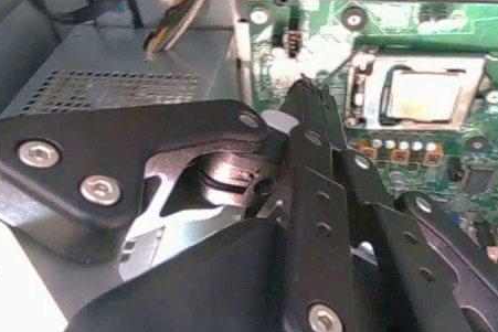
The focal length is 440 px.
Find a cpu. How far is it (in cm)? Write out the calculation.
Position in the image: (425, 93)
Opposite edges: (382, 94), (457, 98)
Span in pixels = √((457 - 382)² + (98 - 94)²) = 75 px
Physical span ≈ 3.8 cm
Depth = focal length × physical span / span in pixels = 440 × 3.8 / 75 = 22.3 cm
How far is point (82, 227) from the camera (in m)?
0.068
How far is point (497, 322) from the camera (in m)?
0.093
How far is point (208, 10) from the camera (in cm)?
22.1
